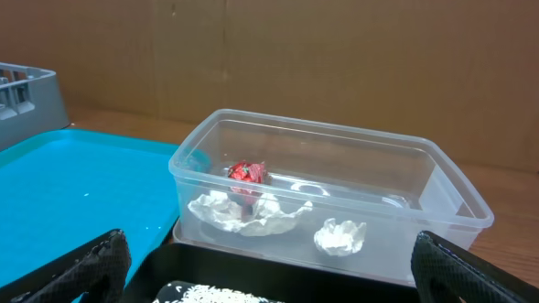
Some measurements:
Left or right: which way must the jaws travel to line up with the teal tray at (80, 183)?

Left

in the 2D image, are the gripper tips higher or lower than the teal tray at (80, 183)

Lower

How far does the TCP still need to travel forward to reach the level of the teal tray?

About 273mm

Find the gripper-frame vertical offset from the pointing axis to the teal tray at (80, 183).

159mm down

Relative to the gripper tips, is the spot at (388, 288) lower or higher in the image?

Lower

